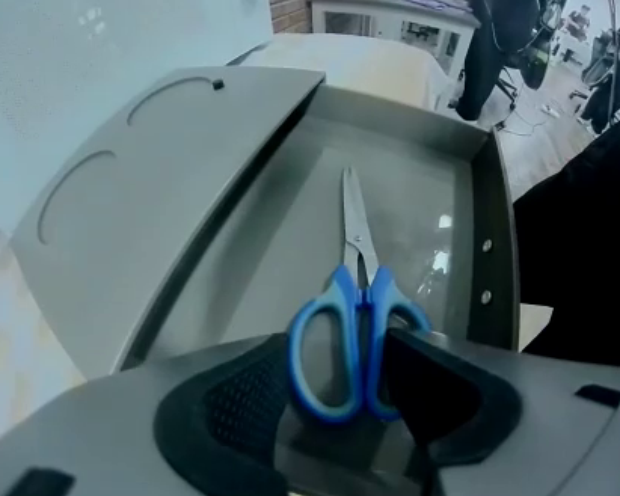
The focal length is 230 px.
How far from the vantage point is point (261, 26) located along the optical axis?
0.914 feet

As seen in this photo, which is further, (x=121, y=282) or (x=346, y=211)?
(x=346, y=211)

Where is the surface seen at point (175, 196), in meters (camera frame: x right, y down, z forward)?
(-0.073, -0.026, 0.113)

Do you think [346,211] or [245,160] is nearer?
[245,160]

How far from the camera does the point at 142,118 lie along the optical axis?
0.154 metres

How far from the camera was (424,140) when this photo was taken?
163 mm

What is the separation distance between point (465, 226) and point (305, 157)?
0.425 feet

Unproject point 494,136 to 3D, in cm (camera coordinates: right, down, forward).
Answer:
(13.5, -8.0, 12.4)

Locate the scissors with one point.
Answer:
[356, 324]

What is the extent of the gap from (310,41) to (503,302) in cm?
46.1

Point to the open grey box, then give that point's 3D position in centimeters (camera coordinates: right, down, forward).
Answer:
(284, 235), at (-1.6, -0.7, 14.2)

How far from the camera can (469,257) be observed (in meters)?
0.126

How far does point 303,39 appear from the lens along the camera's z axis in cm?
31.6

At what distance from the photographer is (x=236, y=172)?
0.386 feet

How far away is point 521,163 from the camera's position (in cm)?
101.5

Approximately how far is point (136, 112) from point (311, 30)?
1263mm

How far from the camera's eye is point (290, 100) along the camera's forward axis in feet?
0.475

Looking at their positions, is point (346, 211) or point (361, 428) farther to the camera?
point (346, 211)

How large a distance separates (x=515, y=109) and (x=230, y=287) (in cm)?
239.8
